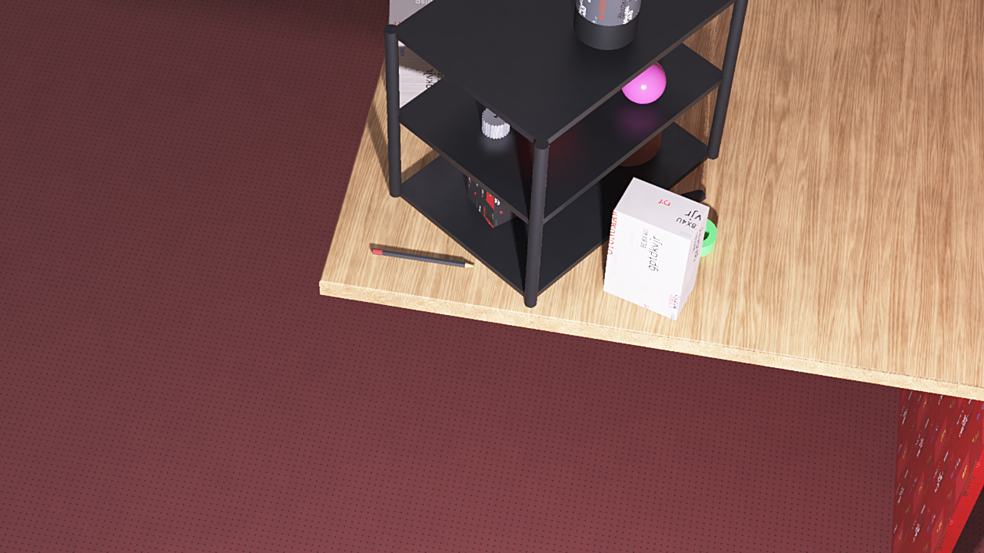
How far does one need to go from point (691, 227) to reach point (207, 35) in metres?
1.684

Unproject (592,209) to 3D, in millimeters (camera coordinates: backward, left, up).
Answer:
(-2392, -130, 87)

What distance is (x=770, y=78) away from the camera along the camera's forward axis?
8.367ft

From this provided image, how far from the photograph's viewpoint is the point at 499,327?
321.5cm

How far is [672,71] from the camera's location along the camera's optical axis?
2.339 metres

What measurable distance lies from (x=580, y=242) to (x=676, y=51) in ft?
0.900

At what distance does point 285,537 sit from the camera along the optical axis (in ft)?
9.714

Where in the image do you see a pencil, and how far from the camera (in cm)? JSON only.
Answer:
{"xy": [420, 258], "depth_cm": 234.2}

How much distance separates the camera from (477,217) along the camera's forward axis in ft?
7.806

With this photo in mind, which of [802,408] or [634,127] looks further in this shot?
[802,408]

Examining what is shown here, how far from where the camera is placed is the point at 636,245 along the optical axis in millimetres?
2226

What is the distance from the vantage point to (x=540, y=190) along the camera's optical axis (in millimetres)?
2122

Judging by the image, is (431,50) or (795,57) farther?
(795,57)

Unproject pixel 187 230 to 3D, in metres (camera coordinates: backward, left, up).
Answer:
(-3.324, 0.549, 0.082)

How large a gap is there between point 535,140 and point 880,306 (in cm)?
54.1

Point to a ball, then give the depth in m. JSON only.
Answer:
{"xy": [646, 85], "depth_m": 2.263}

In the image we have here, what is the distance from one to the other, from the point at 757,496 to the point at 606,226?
2.723 ft

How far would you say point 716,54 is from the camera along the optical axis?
2.575m

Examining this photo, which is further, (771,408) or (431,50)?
(771,408)
